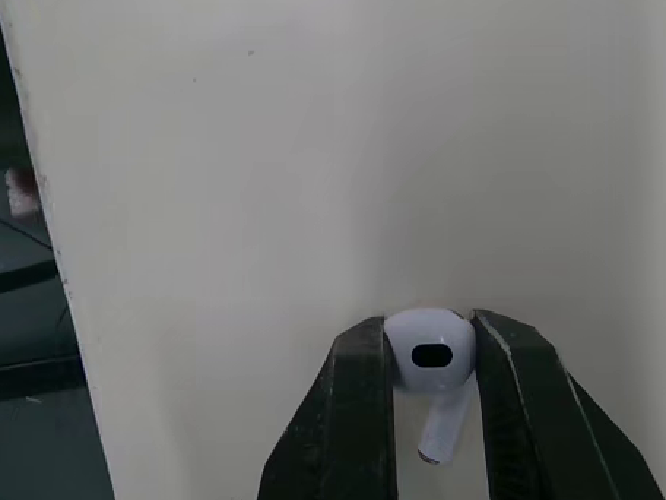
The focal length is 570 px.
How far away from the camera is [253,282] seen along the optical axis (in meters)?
0.106

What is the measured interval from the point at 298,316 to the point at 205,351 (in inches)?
0.76

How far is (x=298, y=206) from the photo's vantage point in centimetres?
10.3

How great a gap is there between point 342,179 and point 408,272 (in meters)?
0.021

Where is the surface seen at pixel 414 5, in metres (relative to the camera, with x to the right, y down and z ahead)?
(0.013, -0.040, 0.094)

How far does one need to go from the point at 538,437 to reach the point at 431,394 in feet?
0.101

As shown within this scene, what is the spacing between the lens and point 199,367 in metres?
0.111

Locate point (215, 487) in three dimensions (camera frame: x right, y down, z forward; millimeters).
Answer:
(-24, 48, 116)

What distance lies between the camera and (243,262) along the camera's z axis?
106mm

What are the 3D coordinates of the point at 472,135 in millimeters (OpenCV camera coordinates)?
(24, -20, 98)

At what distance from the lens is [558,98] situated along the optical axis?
96 millimetres

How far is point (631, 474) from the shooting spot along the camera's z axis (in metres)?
0.060

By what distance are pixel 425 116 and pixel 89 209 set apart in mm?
62

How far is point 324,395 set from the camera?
0.244 ft

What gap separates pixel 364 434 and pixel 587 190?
0.206ft

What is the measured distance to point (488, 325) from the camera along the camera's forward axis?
88mm

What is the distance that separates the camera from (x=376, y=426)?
67mm

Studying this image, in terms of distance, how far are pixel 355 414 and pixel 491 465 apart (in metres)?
0.023
